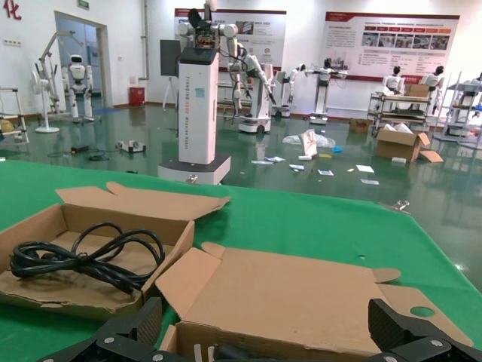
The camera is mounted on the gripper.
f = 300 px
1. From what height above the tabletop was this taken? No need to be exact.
284 millimetres.
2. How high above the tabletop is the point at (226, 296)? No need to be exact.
37 millimetres.
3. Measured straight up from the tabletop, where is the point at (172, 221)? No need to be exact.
46 millimetres.
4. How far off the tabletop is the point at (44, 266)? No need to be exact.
35 millimetres.
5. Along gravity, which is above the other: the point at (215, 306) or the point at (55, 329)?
The point at (215, 306).
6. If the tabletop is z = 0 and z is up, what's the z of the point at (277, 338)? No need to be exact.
53 millimetres.
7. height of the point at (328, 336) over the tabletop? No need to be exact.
39 millimetres.
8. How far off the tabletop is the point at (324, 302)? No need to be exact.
25 millimetres.
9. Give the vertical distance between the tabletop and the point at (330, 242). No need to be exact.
0 millimetres.
